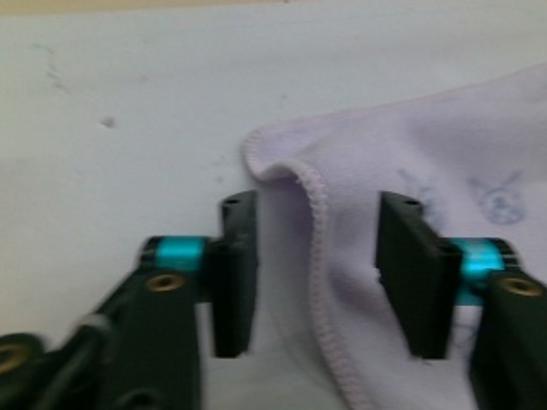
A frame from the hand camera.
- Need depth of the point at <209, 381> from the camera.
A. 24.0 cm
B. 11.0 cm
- B.
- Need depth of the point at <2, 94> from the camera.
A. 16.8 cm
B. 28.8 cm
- A.
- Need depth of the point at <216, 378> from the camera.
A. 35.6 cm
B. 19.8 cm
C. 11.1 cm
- C.
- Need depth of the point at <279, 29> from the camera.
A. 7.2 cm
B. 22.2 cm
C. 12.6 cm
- B.
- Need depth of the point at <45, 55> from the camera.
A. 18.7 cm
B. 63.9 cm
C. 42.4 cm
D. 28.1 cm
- A.
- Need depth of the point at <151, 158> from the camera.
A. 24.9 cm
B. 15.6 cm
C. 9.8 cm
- B.
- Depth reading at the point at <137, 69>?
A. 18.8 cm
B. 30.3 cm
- A.
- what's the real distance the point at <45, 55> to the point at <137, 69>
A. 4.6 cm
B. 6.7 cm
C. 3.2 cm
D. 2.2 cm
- A.
